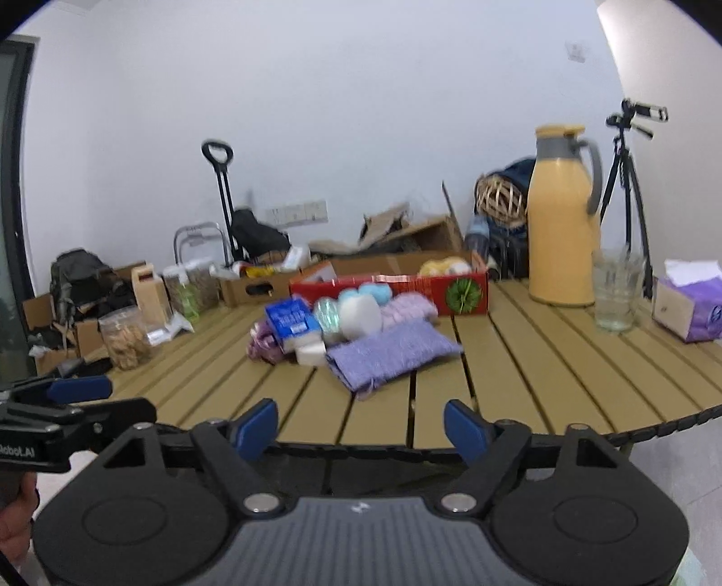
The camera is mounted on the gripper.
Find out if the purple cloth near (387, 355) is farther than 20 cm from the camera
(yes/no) Yes.
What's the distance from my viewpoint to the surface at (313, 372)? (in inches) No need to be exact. 16
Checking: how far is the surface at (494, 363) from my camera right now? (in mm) 359
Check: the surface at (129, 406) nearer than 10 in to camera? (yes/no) Yes.
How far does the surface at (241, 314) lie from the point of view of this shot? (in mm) 693
